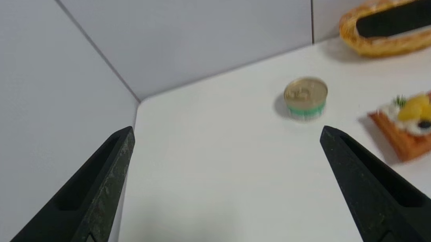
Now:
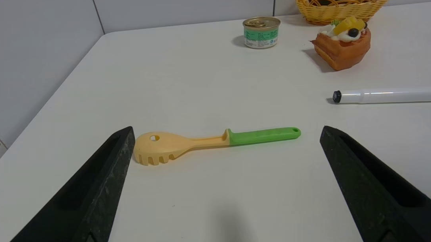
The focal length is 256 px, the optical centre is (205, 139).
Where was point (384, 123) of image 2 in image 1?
out of view
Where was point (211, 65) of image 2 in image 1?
[258, 159]
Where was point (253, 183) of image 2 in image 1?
out of view
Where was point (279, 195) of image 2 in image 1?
out of view
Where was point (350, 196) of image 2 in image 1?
on the gripper
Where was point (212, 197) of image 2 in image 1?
out of view
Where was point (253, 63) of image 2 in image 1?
[303, 151]
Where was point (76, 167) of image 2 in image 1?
out of view
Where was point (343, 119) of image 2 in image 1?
out of view
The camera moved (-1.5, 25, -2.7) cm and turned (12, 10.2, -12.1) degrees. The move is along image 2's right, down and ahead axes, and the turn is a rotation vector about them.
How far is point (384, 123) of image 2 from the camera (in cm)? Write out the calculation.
Match in image 1: out of view, so can't triangulate
Estimated depth ≈ 28.6 cm
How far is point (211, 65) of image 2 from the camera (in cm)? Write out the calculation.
Match in image 1: (258, 159)
Lens distortion: small
Without the rotation = (258, 159) rotated by (-12, -10.2, 12.1) degrees = (202, 220)
Parallax in y = 220 − 65 = 155 px
Pixels from centre = 220 − 139 = 81 px
Depth = (focal length × move down − pixels from centre × move ahead) / parallax = (256 × 25 − 81 × (-2.7)) / 155 = (6400 − (-218.7)) / 155 = 6618.7 / 155 = 42.7 cm
